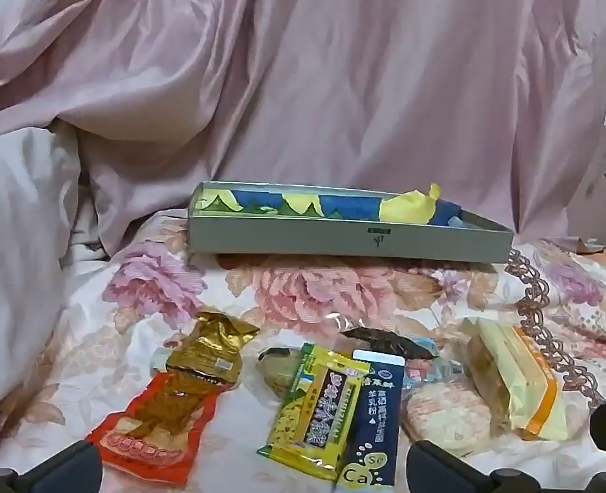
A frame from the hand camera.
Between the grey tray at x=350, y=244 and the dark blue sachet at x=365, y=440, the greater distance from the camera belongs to the grey tray.
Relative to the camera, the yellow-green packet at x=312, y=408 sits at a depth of 0.322 metres.
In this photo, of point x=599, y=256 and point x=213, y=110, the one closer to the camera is point x=213, y=110.
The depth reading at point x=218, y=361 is 0.387 metres.
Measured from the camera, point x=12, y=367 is 0.264 metres away.
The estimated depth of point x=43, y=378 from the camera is 0.333 metres.
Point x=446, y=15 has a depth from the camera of 0.690 metres.
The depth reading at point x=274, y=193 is 0.671 metres.
